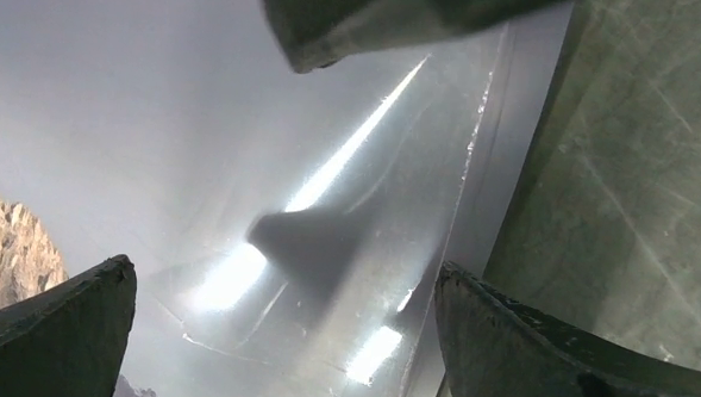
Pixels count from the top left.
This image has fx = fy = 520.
Input: Distance from the spot at <658, 79> to the spot at <333, 373> in millimetres? No need to be exact.
Output: 126 mm
Input: What's the depth of the spot at <361, 84> in this frame in millimetres? No need to be exact.
Output: 160 mm
Input: So how far away from us is the spot at <658, 79> in this picture in millimetres? No need to be exact.
Output: 141 mm
Input: For this image, determine the depth of the spot at <313, 334>. In millimetres, please. No need to be exact.
Output: 169 mm
Input: The spot at <565, 57> is how far from the spot at <361, 84> in millimetres? No need to be exact.
Output: 58 mm
Input: Which object has the greater depth, the spot at <329, 165> or the spot at <549, 368>?
Output: The spot at <329, 165>
Input: Find the depth of the spot at <333, 373>. In millimetres, please. No need to be exact.
Output: 168 mm
Input: Let me know the depth of the spot at <565, 57>. In millimetres, please. No need to be exact.
Output: 147 mm
